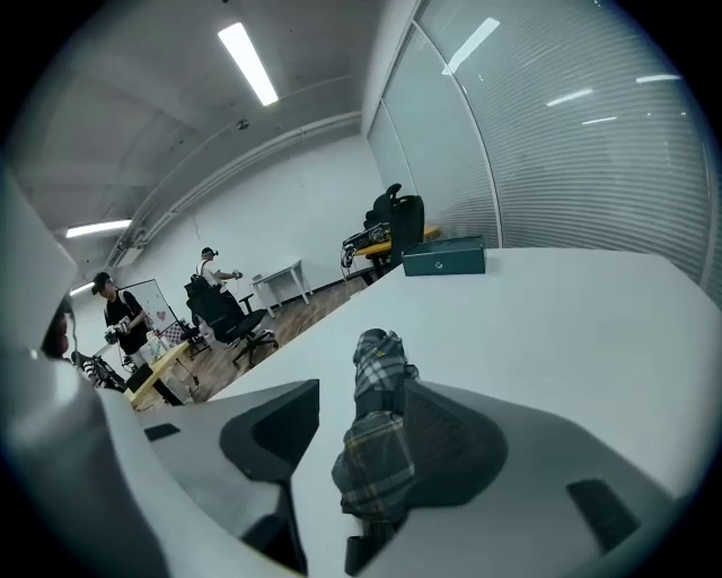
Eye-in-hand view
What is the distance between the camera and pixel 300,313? I'd say 2.580 meters.
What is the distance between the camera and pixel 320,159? I'd say 2.404 meters.
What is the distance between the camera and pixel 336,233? I'd say 2.891 meters.
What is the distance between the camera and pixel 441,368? I'd say 0.204 meters.
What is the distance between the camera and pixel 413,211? I'd say 0.749 meters.
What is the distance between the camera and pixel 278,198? I'd say 2.530 meters.
